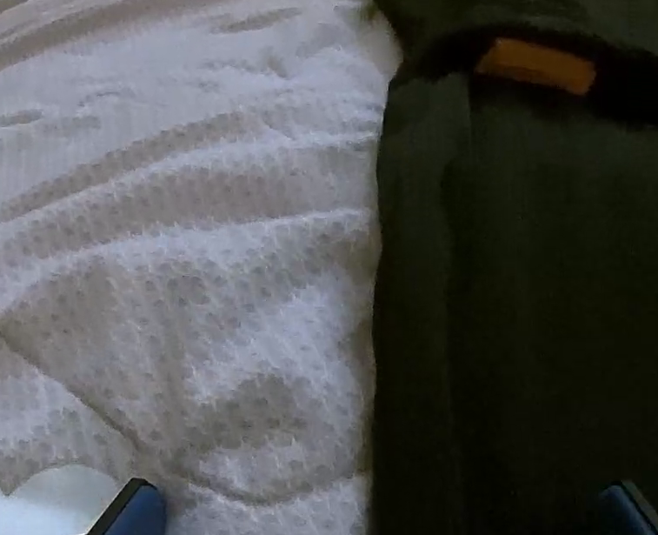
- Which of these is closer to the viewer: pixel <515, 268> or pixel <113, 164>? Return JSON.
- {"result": "pixel <515, 268>"}
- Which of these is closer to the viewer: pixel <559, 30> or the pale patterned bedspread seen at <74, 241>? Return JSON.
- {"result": "pale patterned bedspread seen at <74, 241>"}
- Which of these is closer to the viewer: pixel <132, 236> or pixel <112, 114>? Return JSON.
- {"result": "pixel <132, 236>"}
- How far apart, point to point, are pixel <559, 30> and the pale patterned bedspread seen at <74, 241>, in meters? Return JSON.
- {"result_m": 0.193}
